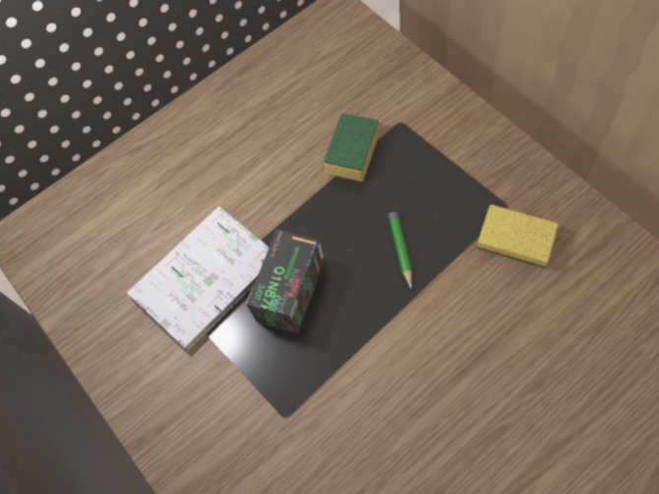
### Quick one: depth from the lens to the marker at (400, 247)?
108.3 centimeters.

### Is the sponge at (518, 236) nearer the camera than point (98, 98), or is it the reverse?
The sponge at (518, 236).

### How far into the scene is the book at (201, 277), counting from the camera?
109.0 centimeters.

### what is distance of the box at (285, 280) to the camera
101.1 centimeters.

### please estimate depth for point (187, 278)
109.2 centimeters.

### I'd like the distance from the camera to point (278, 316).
100.4 centimeters.

